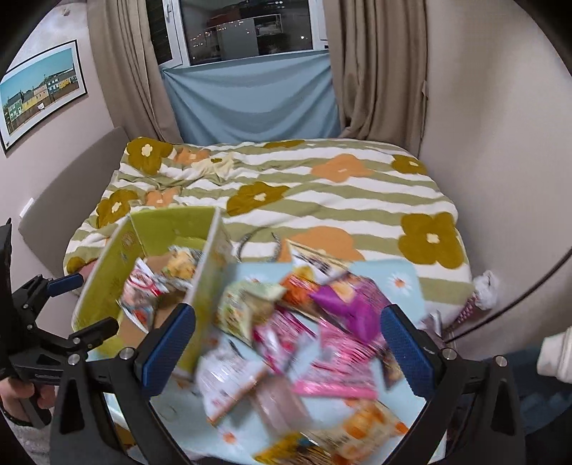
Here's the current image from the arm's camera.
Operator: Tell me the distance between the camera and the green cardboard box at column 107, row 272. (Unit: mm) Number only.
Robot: 349
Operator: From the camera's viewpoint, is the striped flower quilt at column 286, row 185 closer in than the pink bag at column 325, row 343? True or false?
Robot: false
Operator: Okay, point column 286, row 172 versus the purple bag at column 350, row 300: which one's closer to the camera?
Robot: purple bag at column 350, row 300
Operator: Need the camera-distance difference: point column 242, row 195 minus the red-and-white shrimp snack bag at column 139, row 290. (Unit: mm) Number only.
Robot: 573
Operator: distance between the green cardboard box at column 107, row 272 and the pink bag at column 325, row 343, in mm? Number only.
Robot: 446
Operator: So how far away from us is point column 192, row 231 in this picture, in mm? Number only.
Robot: 449
